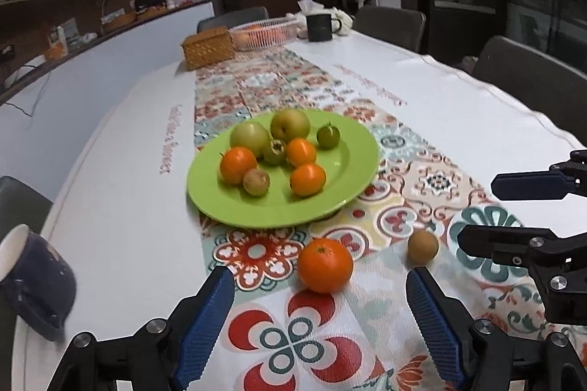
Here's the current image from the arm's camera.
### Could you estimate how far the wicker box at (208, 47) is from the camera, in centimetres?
72.9

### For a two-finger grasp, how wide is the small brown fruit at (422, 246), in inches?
1.0

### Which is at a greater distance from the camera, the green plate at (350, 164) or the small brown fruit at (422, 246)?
green plate

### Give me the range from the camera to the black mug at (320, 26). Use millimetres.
796

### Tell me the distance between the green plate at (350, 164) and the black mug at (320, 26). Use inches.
28.2

